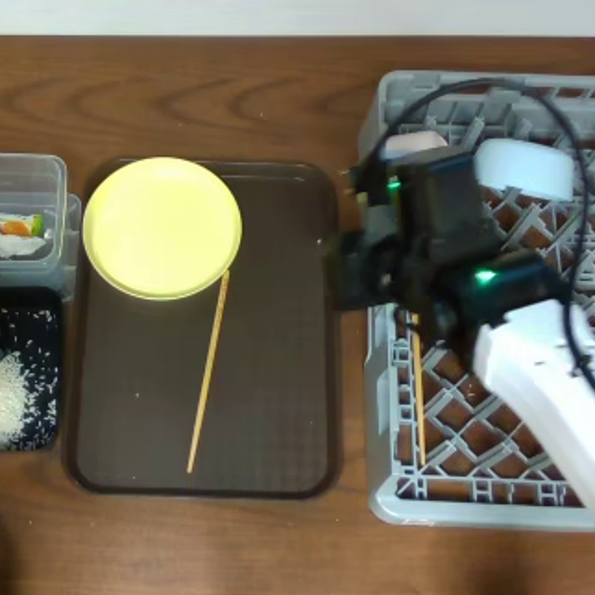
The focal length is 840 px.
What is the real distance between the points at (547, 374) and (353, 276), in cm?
24.0
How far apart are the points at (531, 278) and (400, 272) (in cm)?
13.7
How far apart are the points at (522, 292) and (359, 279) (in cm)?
18.9
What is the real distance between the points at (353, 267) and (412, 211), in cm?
10.9
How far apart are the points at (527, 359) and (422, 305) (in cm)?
9.1
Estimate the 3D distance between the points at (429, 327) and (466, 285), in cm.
4.1
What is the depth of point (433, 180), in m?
0.588
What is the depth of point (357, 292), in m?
0.727
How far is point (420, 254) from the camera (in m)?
0.659
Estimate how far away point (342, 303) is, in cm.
72.6
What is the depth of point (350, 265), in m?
0.719
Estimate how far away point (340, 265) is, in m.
0.717
